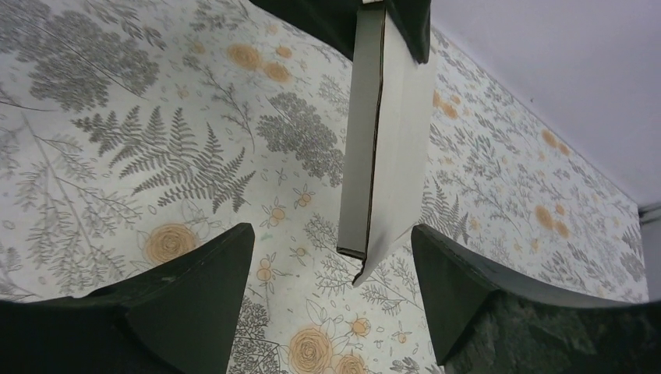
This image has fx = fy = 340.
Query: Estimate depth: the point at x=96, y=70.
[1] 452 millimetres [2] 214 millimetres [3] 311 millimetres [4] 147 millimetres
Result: [3] 311 millimetres
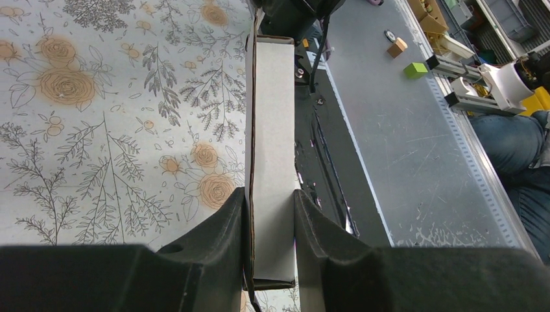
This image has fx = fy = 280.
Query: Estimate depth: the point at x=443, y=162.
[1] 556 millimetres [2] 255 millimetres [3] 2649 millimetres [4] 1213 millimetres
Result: [1] 556 millimetres
